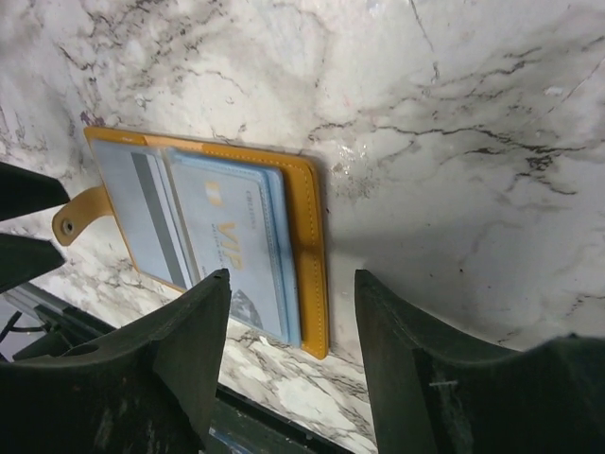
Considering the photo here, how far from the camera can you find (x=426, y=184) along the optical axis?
0.118m

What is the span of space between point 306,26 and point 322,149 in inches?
1.57

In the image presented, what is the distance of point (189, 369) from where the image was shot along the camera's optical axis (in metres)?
0.098

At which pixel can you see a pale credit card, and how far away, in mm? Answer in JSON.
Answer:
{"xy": [236, 254], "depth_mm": 177}

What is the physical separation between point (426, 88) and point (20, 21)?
231mm

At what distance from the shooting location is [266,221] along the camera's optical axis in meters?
0.155

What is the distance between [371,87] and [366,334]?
0.078 m

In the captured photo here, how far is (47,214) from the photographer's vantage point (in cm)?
33.4

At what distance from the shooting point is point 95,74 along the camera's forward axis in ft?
0.621

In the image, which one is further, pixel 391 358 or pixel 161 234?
pixel 161 234

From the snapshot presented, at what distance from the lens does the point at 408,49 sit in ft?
0.334

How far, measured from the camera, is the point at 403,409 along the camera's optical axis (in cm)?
7.7

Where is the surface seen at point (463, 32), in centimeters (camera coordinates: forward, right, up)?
(9.3, 4.0, 5.0)

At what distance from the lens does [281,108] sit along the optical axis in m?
0.135

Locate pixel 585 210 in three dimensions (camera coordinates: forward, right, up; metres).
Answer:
(0.096, 0.074, 0.005)

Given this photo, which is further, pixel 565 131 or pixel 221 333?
pixel 221 333

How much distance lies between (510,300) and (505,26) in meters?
0.081

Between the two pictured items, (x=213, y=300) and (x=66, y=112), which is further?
(x=66, y=112)
